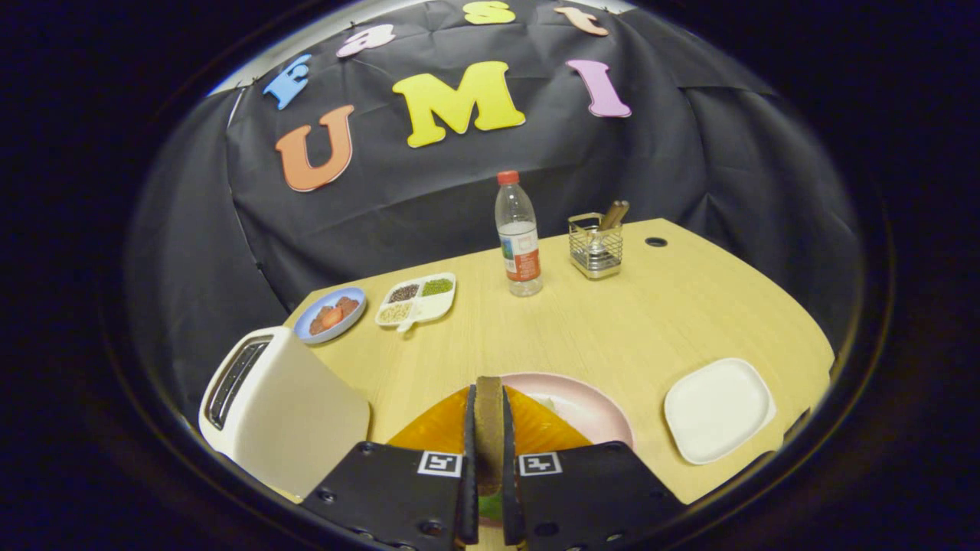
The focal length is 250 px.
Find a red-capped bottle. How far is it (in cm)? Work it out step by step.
Pixel: (515, 211)
Edges: (499, 237), (536, 229)
Span in the image = sqrt((536 - 499)^2 + (237 - 229)^2) = 38 px
Actual span: about 5.9 cm
Distance from the camera = focal length * actual span / span in the image = 250 * 5.9 / 38 = 38.8 cm
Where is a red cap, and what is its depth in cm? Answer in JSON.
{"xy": [508, 177], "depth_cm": 33.7}
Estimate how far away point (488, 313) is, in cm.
40.9
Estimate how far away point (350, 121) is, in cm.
49.7
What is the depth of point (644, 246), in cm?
53.2
